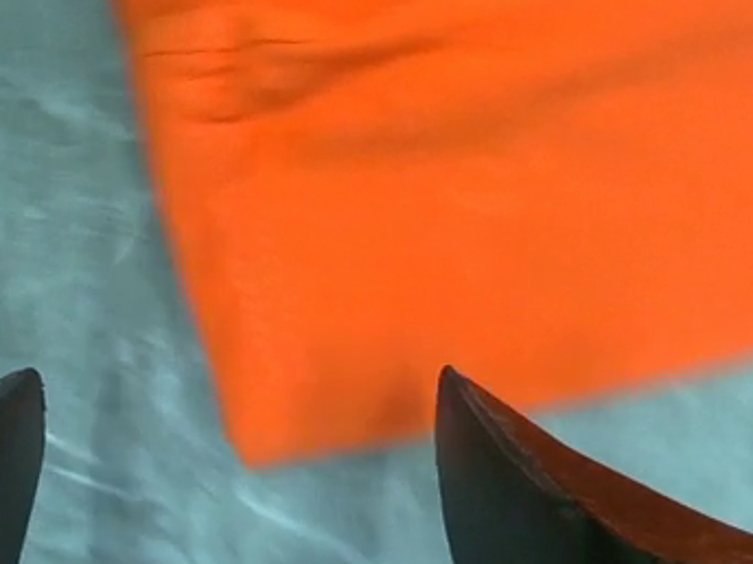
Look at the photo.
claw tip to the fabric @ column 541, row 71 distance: 86 mm
